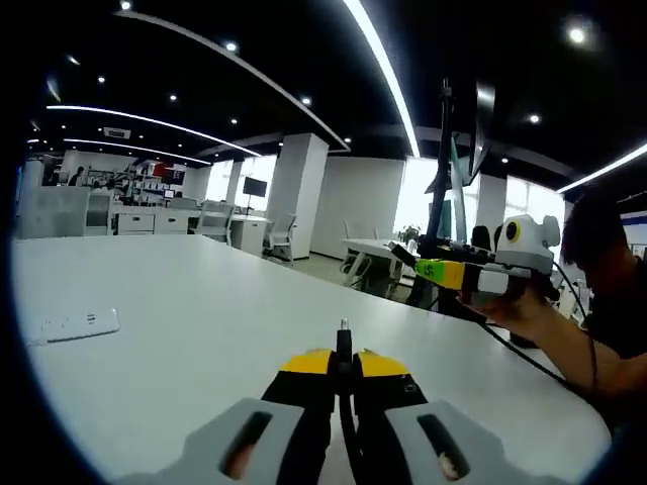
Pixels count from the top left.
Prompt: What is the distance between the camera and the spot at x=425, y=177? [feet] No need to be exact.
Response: 14

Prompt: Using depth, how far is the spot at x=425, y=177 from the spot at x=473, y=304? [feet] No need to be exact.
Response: 15

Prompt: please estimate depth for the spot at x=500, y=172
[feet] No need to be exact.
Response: 11

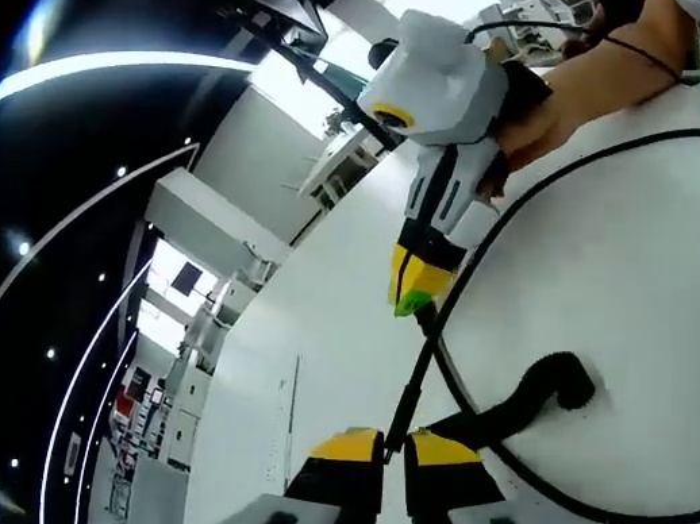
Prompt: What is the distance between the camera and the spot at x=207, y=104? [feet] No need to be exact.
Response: 12

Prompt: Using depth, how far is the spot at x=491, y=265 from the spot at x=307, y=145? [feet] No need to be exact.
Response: 16

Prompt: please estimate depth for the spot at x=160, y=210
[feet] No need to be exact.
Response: 12

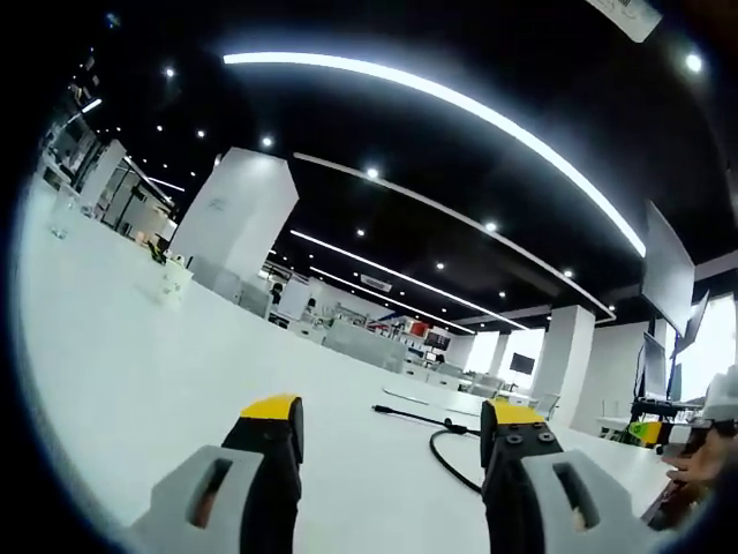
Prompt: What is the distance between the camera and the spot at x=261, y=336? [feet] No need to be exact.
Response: 2

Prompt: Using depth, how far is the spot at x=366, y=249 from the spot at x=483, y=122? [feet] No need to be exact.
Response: 12

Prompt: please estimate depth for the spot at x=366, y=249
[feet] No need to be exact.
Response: 17

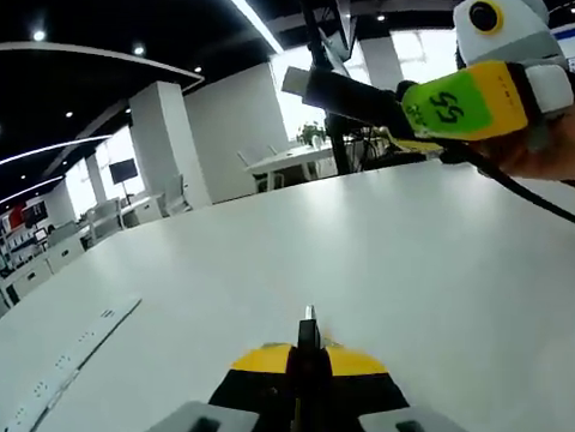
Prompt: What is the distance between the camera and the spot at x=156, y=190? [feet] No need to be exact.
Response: 13

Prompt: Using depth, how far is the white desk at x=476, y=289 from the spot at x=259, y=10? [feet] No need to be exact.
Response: 12

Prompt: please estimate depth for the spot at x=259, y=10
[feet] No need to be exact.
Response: 8

